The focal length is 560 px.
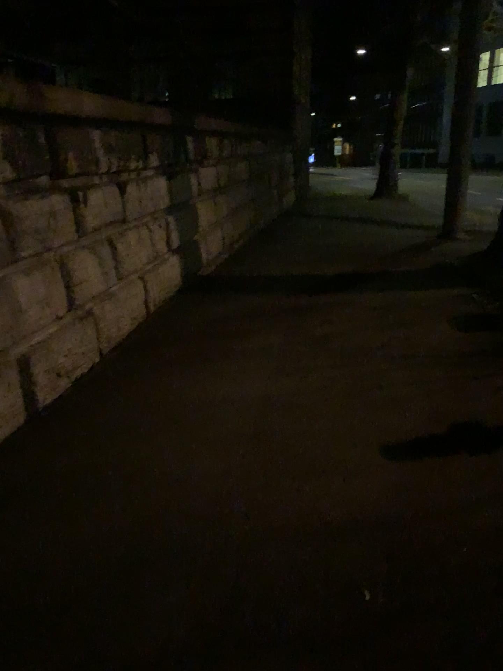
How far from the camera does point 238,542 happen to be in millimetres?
2275

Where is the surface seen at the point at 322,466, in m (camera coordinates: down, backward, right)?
(0.71, -2.85, 0.37)

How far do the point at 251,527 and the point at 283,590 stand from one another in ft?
1.26

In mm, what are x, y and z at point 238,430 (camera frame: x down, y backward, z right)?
(596, -3270, -70)

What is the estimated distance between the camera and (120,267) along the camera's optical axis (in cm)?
494

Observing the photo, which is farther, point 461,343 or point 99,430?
point 461,343

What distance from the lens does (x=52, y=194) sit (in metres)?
3.77

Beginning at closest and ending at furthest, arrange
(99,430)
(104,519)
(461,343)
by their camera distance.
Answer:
(104,519) → (99,430) → (461,343)

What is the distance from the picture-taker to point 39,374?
351 centimetres

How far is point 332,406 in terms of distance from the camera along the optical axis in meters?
3.56

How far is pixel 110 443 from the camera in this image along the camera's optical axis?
10.2ft

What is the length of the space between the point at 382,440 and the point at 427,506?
630 millimetres

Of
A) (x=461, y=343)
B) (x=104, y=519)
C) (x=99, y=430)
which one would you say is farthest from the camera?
(x=461, y=343)

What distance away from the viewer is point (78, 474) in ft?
9.17

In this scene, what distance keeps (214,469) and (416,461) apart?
1036mm

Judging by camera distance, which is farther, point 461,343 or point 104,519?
point 461,343

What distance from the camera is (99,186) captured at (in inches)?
179

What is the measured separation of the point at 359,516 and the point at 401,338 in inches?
105

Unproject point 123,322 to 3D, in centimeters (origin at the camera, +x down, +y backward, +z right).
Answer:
(-5, -493, -112)

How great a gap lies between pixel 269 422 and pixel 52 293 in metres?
1.69

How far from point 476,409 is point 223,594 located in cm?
215

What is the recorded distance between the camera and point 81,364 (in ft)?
13.4
